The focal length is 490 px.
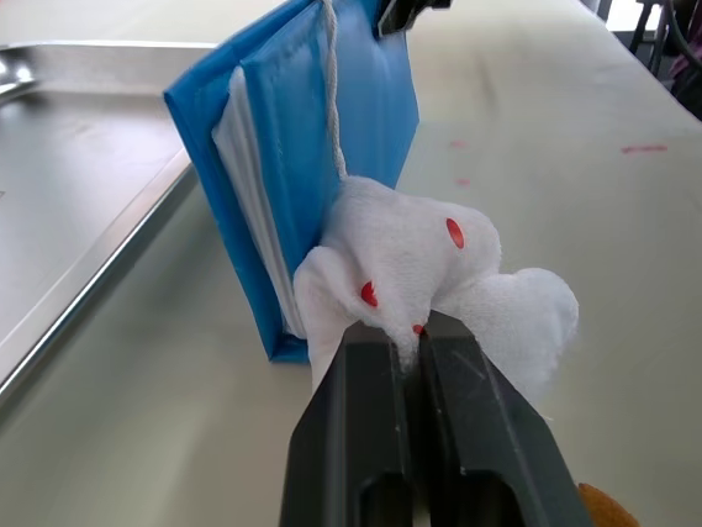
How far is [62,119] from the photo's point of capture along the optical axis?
301 millimetres

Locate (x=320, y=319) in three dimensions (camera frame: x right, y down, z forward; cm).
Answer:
(-0.6, 1.2, 10.2)

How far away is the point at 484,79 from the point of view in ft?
1.01

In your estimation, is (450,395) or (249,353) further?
(249,353)

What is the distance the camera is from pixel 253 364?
0.452 feet

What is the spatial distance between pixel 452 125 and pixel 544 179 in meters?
0.07

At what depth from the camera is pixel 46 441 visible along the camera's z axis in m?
0.12

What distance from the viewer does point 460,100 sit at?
284 mm

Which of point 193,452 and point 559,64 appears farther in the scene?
point 559,64

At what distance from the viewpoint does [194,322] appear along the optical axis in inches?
5.99

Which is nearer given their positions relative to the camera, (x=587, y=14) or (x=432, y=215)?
(x=432, y=215)

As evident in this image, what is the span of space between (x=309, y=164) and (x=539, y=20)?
369 millimetres

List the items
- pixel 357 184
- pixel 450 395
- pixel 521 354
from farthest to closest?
1. pixel 357 184
2. pixel 521 354
3. pixel 450 395

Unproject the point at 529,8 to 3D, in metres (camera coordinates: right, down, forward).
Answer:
(0.157, -0.223, 0.422)

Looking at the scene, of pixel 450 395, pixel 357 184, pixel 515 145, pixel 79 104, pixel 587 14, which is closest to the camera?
pixel 450 395

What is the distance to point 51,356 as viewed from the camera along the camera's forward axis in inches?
5.60

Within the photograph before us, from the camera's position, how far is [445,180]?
8.44 inches

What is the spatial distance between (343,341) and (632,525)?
72mm

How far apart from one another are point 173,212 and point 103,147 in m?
0.10

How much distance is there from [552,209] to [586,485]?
11.6cm

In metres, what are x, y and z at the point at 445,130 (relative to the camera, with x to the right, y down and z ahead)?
(0.050, -0.070, 0.255)

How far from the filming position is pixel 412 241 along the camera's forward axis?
0.10m

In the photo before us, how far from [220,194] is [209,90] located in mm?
21
